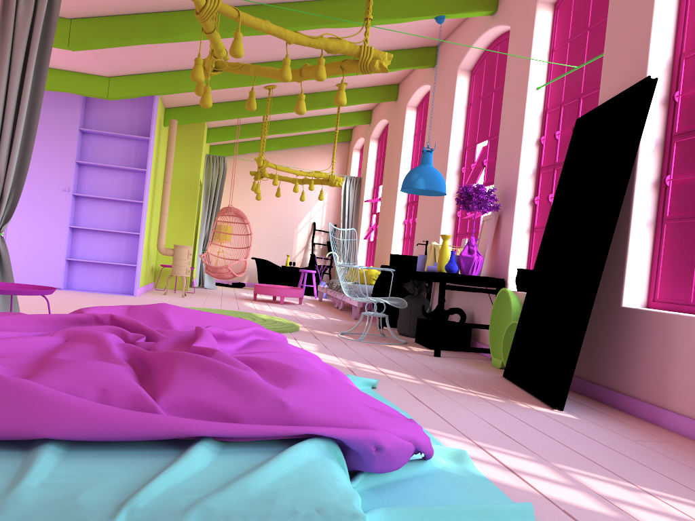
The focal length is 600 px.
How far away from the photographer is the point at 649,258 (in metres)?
4.25

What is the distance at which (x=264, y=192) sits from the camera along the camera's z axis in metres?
14.6

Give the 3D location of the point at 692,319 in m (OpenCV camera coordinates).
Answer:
(2.05, 0.31, 3.57)

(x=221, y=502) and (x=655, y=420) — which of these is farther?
(x=655, y=420)

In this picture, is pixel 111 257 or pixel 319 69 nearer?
pixel 319 69

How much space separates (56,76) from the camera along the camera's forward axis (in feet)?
25.6

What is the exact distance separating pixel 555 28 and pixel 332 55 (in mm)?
3479

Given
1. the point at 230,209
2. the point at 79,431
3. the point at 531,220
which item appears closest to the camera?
the point at 79,431

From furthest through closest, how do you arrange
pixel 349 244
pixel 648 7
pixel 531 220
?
pixel 349 244 → pixel 531 220 → pixel 648 7

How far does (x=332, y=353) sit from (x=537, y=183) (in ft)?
8.66

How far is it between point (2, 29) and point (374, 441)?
4.17 metres

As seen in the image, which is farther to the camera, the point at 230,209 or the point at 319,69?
the point at 230,209

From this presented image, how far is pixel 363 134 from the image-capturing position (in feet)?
44.1

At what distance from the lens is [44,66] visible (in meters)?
4.39

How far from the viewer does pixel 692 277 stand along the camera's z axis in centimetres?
388

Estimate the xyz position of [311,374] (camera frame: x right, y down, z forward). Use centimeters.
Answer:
(-13, 38, 212)

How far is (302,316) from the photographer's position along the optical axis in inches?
334

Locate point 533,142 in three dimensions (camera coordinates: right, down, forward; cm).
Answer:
(185, -124, 597)

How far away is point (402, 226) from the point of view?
1027 cm

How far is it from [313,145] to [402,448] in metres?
13.2

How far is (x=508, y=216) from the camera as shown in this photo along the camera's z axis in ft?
19.9

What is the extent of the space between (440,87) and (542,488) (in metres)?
7.08

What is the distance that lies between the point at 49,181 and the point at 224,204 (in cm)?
600
